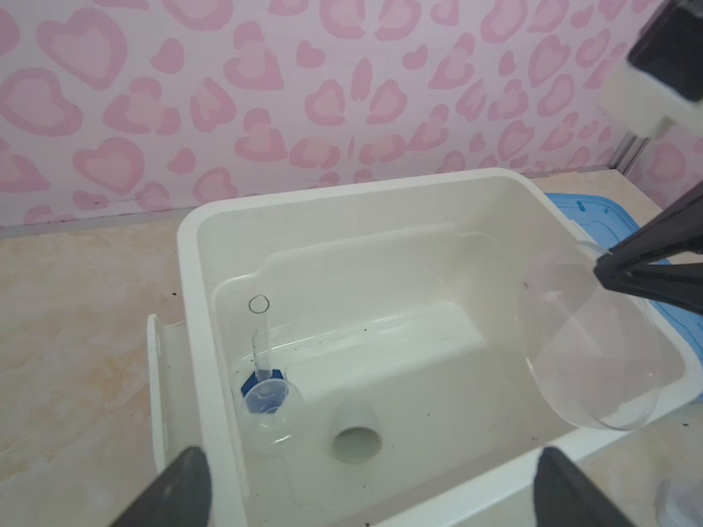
To grasp the small cup, the gripper must open about 44 mm.
The camera is separated from the small cup by 384 mm.
